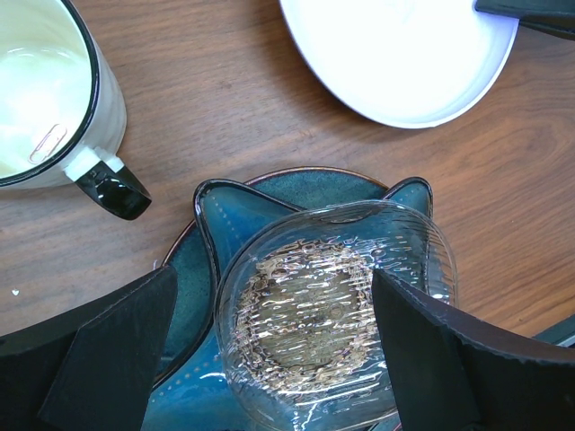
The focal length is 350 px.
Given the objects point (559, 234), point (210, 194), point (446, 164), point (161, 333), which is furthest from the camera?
point (559, 234)

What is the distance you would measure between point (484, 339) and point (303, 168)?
0.527ft

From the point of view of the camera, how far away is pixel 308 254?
0.711 ft

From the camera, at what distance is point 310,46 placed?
23.7 centimetres

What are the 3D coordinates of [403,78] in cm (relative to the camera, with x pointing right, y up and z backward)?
(8.3, 10.5, -26.2)

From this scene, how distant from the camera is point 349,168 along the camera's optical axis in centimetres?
26.0

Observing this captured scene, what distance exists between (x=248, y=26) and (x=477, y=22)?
18.3cm

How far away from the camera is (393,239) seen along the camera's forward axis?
21.4 centimetres

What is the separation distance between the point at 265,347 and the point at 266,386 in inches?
0.93

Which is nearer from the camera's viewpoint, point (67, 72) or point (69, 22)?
point (69, 22)

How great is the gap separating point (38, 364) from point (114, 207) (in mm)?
99

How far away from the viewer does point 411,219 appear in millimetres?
205

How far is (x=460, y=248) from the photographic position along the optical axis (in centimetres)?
29.4

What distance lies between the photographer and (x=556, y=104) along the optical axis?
313mm

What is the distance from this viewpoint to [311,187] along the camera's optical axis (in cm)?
22.6

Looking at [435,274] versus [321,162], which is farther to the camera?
[321,162]

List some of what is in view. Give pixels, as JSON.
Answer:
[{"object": "glass bowl", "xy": [332, 315]}]

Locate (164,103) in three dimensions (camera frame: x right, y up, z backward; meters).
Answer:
(-0.082, 0.073, -0.222)
